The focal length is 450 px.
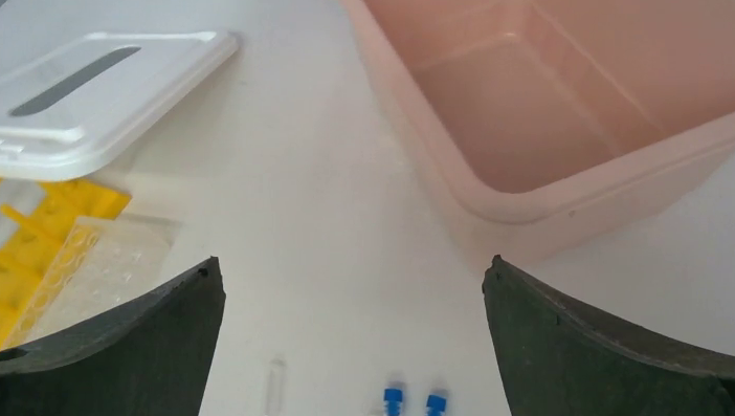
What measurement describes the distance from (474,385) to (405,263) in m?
0.10

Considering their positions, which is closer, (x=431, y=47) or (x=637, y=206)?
(x=637, y=206)

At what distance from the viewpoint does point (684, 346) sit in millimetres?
80

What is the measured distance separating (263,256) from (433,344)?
158 millimetres

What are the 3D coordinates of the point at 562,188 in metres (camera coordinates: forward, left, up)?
(0.215, -0.092, 0.009)

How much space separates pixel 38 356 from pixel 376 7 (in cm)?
40.2

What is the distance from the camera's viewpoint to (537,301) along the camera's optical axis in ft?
0.35

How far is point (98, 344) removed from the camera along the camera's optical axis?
78mm

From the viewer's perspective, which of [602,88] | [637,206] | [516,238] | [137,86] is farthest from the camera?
[137,86]

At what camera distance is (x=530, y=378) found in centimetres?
11.0

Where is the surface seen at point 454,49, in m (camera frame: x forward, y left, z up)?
(0.471, -0.090, 0.163)

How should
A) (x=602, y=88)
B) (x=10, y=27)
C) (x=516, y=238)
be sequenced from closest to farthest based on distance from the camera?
(x=516, y=238) → (x=602, y=88) → (x=10, y=27)

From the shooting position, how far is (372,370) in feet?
1.05

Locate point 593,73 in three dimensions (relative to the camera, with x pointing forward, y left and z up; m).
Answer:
(0.387, -0.192, 0.114)

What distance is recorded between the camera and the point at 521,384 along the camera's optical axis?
115 mm

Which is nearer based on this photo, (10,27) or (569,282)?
(569,282)

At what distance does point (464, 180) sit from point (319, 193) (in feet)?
0.70

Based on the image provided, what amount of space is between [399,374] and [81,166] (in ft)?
0.90

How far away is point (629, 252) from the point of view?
34.4cm

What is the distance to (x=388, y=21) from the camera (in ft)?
1.40

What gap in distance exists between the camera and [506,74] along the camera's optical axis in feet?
1.48

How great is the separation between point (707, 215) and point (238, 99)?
443mm

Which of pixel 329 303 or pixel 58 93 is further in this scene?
pixel 58 93
